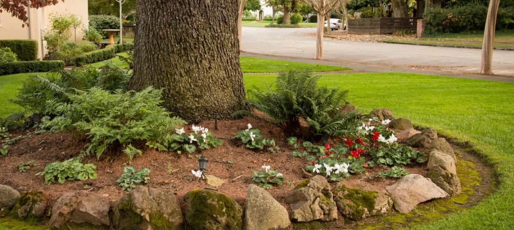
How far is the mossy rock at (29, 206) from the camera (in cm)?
412.5
